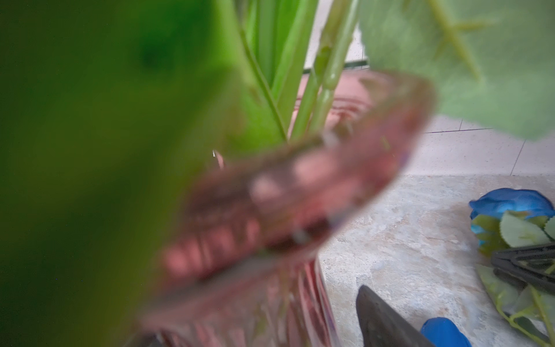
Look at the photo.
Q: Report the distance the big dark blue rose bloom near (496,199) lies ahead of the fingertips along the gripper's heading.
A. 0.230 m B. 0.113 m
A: B.
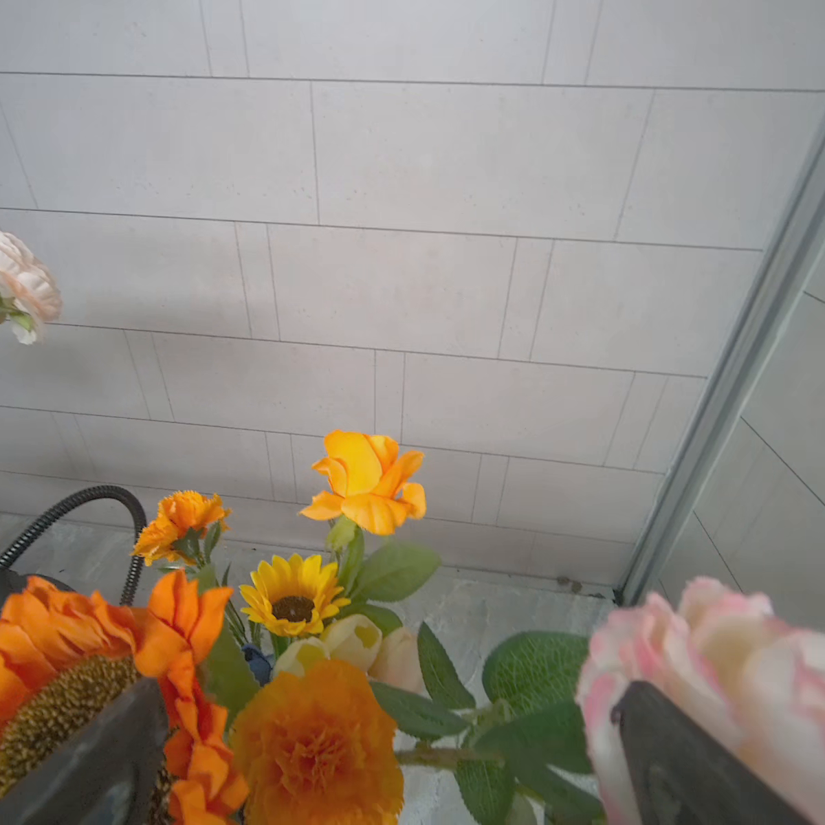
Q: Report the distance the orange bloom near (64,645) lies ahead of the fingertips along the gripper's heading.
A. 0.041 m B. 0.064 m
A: A.
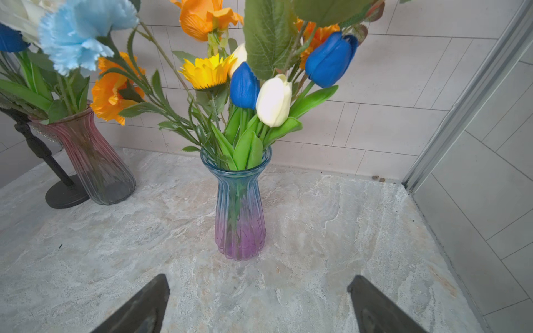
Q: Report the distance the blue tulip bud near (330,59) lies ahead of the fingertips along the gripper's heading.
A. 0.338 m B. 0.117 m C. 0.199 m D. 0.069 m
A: B.
